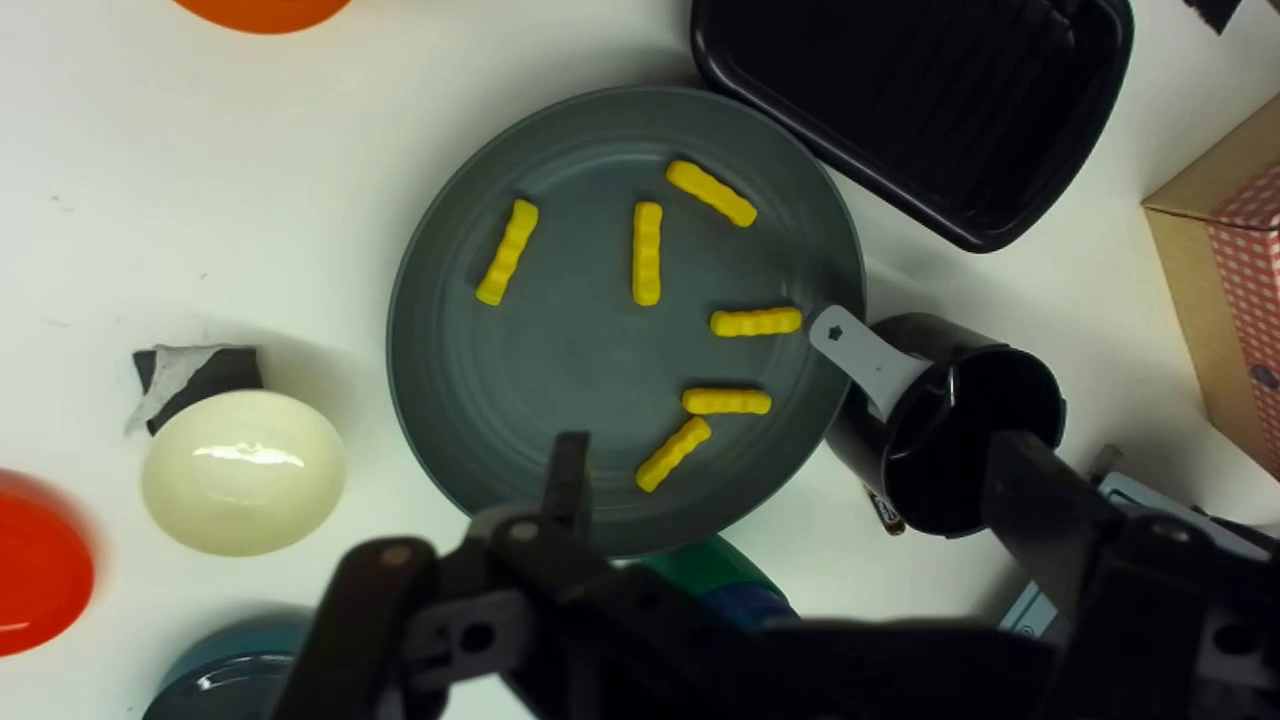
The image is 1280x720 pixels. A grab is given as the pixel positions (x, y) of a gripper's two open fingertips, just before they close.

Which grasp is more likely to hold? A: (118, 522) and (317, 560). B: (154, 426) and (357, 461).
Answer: B

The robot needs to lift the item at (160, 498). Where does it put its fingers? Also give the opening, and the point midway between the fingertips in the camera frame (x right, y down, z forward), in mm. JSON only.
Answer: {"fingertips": [[156, 422], [352, 476]], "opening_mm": 90, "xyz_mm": [-187, 44, 358]}

